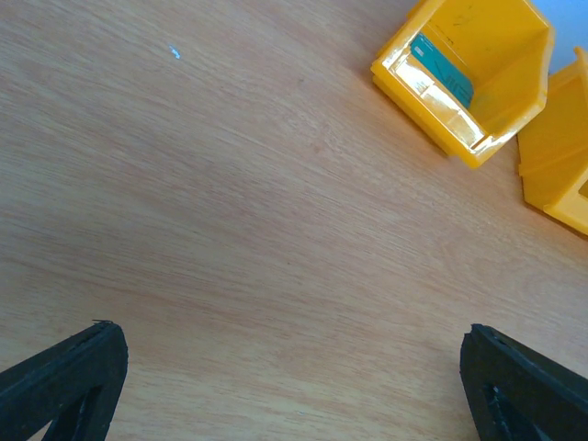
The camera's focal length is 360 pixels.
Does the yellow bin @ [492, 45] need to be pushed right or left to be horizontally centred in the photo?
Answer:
left
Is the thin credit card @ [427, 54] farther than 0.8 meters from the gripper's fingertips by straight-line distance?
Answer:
Nope.
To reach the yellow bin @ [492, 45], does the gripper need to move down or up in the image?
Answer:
up
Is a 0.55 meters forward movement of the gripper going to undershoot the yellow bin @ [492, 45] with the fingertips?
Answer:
Nope.
